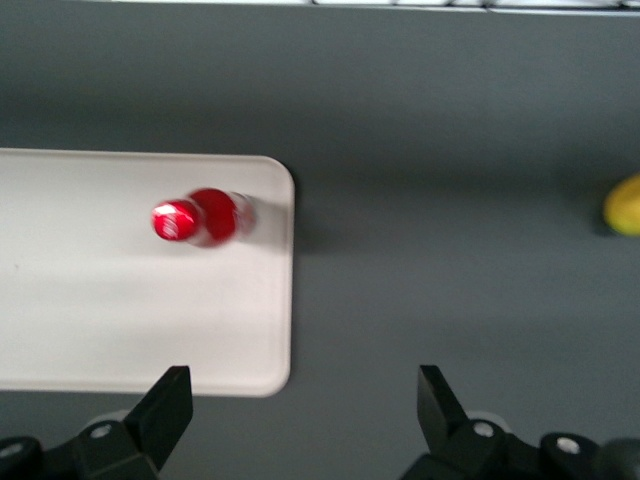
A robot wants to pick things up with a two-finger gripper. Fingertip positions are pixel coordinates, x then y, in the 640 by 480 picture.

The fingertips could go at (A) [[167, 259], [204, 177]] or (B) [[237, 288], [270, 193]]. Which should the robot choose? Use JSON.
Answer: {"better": "A", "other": "misses"}

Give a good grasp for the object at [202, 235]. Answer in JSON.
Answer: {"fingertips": [[200, 185], [202, 258]]}

